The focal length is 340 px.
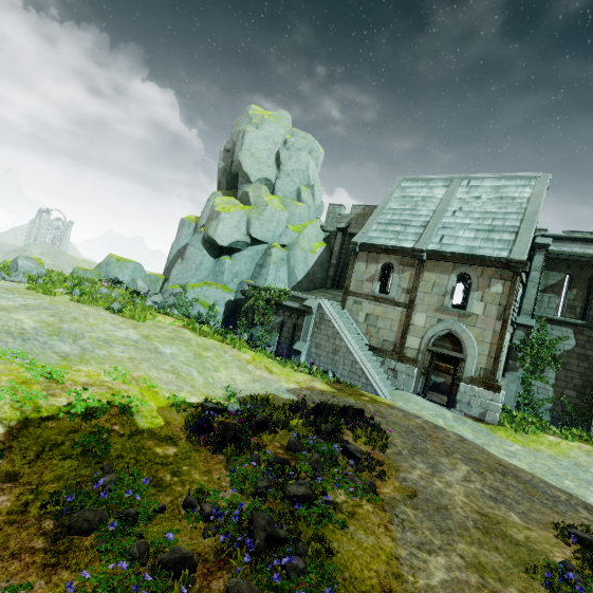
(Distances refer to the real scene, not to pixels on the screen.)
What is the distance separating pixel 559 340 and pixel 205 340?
711 inches

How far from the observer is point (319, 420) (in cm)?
1075

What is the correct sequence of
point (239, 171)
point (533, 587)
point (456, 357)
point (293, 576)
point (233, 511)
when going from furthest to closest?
point (239, 171), point (456, 357), point (533, 587), point (233, 511), point (293, 576)

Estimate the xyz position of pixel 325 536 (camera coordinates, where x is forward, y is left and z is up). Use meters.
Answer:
(5.93, -0.46, -4.01)

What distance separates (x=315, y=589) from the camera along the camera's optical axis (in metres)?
4.69

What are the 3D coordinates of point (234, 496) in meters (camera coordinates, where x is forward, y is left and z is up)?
(6.17, 1.13, -3.53)

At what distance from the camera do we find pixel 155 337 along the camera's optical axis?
13396mm

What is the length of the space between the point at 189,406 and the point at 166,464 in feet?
8.91

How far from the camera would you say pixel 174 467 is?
6.64 meters

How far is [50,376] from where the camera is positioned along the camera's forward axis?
23.8 ft

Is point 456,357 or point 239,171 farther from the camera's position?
point 239,171

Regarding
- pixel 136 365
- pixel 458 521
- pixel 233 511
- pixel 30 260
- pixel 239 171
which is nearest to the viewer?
pixel 233 511

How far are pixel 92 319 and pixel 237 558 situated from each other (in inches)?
418

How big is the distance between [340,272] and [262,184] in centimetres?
973

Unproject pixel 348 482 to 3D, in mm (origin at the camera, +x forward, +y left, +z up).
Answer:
(7740, -1120, -4070)

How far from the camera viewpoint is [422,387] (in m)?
17.7

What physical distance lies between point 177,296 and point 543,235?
22.1m

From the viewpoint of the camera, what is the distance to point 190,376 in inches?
467

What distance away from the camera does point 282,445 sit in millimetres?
8816

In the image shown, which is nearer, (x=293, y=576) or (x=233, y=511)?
(x=293, y=576)

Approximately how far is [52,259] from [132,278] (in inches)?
1707

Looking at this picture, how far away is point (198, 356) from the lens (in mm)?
13572

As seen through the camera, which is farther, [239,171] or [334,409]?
[239,171]
